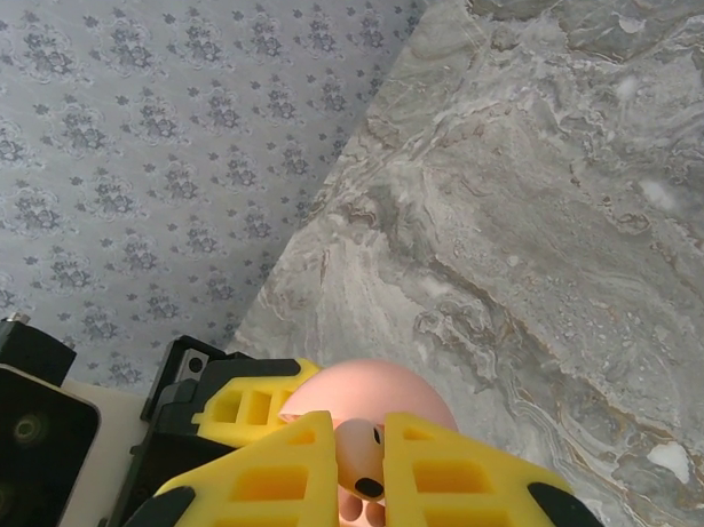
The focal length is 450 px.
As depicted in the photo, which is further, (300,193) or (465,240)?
(300,193)

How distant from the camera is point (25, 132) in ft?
1.708

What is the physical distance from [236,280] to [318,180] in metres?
0.211

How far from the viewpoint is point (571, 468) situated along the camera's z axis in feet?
0.948

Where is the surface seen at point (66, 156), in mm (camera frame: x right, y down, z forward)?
(-351, -132, 549)

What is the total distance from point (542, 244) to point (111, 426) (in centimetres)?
32.9

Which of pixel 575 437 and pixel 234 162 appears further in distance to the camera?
pixel 234 162

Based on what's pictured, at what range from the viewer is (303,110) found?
2.239 feet

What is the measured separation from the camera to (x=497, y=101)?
0.477 meters

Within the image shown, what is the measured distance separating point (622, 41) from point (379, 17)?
40.7 centimetres

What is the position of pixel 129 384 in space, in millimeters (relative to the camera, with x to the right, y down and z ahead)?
(-341, 186, 684)

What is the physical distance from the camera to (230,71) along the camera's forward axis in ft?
2.011

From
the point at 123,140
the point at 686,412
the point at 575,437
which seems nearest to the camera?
the point at 686,412

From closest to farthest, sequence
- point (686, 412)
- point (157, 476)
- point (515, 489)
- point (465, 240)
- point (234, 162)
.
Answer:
point (515, 489) < point (157, 476) < point (686, 412) < point (465, 240) < point (234, 162)

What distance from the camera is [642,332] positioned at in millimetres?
291

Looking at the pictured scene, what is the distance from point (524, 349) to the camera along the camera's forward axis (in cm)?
34.4

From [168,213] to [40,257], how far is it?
16.5 centimetres

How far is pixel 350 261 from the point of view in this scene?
0.547 meters

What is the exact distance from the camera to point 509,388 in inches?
13.40

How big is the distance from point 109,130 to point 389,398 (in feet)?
1.947

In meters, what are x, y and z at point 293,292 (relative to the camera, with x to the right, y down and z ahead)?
(-0.079, 0.039, 0.610)

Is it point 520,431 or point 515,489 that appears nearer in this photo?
point 515,489

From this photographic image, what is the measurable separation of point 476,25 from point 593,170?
0.298 m
